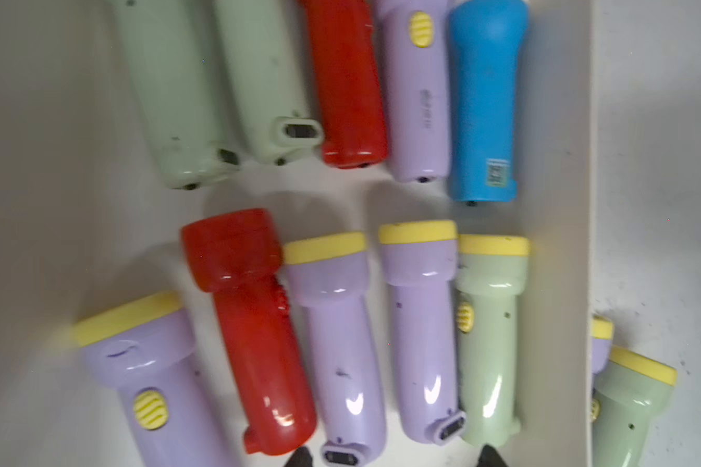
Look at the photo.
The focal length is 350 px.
[request] Between saying the red flashlight at [229, 244] is on the photo's right and saying it is on the photo's left, which is the mistake, the second or the first?
[reply] The first
[request] Asked to hand over the right-hand one of the two as seen in the picture, which would you give, the lilac flashlight at [420, 244] or the red flashlight at [229, 244]?
[reply] The lilac flashlight
